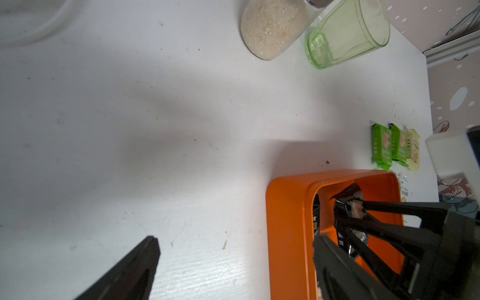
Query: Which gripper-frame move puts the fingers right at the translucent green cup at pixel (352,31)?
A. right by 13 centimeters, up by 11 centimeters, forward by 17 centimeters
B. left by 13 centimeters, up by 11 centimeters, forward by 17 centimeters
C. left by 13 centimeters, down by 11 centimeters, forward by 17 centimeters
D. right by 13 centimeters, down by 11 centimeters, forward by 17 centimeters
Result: A
